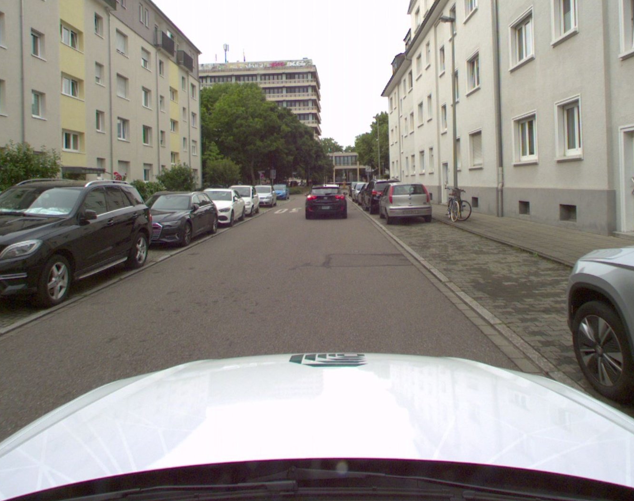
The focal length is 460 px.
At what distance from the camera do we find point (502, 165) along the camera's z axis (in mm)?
15747

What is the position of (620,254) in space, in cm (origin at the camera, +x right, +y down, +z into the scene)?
(204, 2, 310)

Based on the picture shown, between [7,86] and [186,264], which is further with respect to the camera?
[7,86]

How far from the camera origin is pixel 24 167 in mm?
14921

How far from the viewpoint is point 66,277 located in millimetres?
6984

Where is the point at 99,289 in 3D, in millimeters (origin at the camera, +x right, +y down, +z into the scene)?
(-3549, 595, 7719)

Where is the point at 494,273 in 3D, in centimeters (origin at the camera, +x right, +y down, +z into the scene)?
(292, 34, 767)

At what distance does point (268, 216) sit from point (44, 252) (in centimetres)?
1737

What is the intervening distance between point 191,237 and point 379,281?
24.4ft

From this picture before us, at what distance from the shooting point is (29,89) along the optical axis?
19587 millimetres

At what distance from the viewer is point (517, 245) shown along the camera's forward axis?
9952 mm

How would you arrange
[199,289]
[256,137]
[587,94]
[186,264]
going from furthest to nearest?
1. [256,137]
2. [587,94]
3. [186,264]
4. [199,289]

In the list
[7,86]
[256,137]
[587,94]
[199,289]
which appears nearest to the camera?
[199,289]

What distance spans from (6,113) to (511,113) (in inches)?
772

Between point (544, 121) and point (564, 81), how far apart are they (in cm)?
149

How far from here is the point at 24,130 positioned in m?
19.5

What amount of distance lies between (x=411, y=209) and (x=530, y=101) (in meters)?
5.11

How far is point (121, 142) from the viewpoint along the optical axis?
28.6m

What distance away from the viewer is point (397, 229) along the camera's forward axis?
14678 millimetres

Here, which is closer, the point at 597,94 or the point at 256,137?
the point at 597,94

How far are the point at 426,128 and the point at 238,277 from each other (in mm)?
22197

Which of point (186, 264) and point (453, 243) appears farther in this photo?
point (453, 243)

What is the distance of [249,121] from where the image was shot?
5930 centimetres
